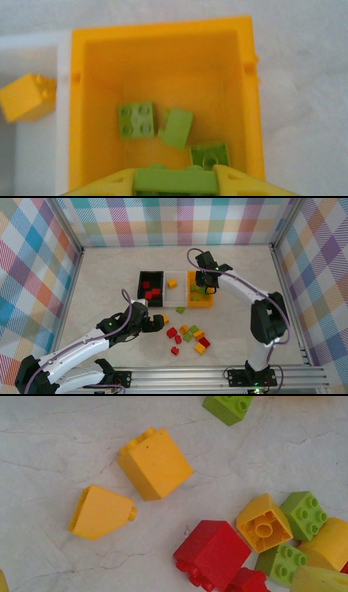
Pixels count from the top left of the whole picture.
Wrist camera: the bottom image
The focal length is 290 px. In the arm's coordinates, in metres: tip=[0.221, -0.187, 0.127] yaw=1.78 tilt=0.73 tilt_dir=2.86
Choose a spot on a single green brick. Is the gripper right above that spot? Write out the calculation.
Single green brick: pixel (230, 401)
Where the gripper would land: (85, 554)
Gap right in the picture ≈ 0.109 m
Gap up in the picture ≈ 0.118 m
Picture right, in the arm's axes = (cos(yaw), sin(yaw)) = (cos(1.78), sin(1.78)) = (-0.208, 0.978)
Picture up, in the arm's axes = (-sin(yaw), cos(yaw)) = (-0.978, -0.208)
Move = gap right × picture right + gap up × picture up = 0.109 × (-0.208, 0.978) + 0.118 × (-0.978, -0.208) = (-0.138, 0.082) m
Goal = tip + move = (0.221, -0.187) + (-0.138, 0.082) = (0.083, -0.105) m
Distance to move = √((-0.138)² + 0.082²) = 0.161 m
Lined up (within 0.02 m)? 0.161 ≥ 0.02, so no
